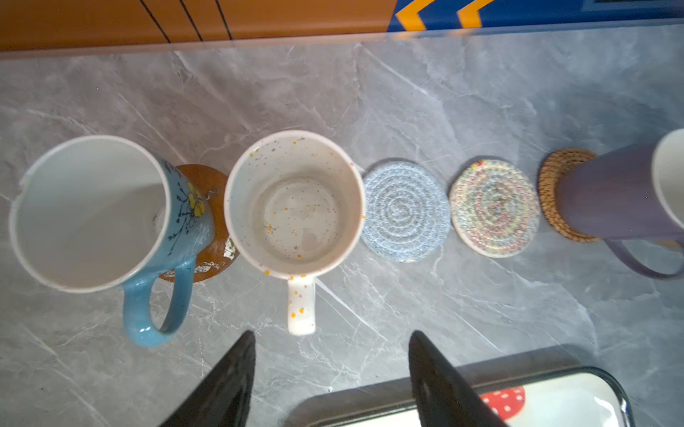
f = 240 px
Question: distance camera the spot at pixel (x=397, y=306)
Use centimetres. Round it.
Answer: 25 centimetres

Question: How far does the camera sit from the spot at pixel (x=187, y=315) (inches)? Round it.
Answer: 9 inches

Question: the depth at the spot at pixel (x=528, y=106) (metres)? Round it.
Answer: 0.30 metres

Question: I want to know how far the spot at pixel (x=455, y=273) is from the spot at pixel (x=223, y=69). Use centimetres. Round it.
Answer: 34 centimetres

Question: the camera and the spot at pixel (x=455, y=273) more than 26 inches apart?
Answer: no

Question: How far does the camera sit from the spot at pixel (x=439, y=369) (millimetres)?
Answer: 74 millimetres

